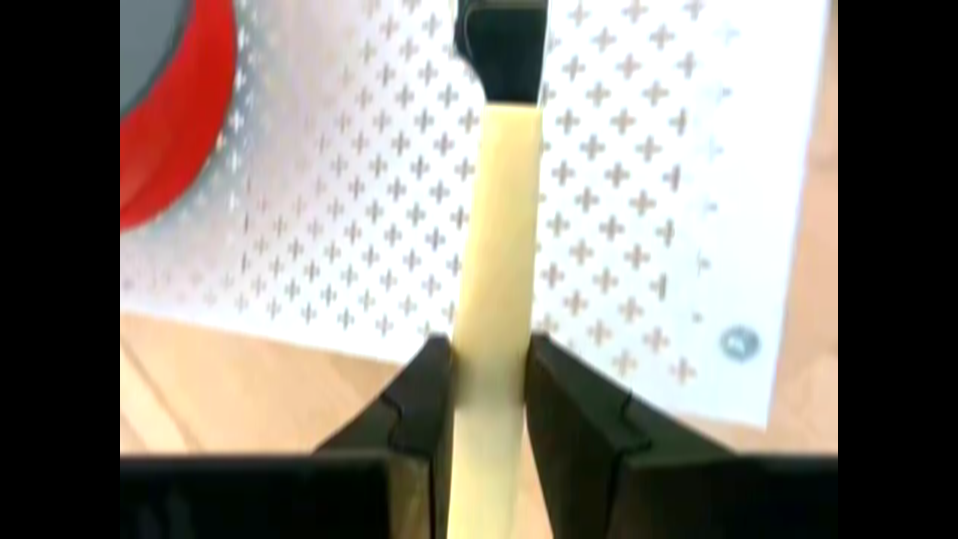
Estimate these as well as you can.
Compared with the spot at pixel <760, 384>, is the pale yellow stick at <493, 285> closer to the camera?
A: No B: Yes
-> B: Yes
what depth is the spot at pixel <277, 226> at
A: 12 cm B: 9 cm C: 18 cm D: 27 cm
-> C: 18 cm
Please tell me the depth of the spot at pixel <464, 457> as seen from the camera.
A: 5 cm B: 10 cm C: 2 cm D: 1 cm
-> B: 10 cm
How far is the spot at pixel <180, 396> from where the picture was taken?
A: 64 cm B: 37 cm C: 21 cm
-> B: 37 cm
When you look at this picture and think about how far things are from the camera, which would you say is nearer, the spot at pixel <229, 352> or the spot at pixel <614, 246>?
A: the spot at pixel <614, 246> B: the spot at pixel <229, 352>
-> A: the spot at pixel <614, 246>
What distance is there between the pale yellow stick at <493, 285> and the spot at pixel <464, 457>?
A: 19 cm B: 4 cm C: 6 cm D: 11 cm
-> B: 4 cm
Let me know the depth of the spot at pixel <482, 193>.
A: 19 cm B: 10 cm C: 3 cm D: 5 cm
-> B: 10 cm
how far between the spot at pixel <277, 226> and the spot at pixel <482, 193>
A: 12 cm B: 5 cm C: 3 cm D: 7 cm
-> A: 12 cm
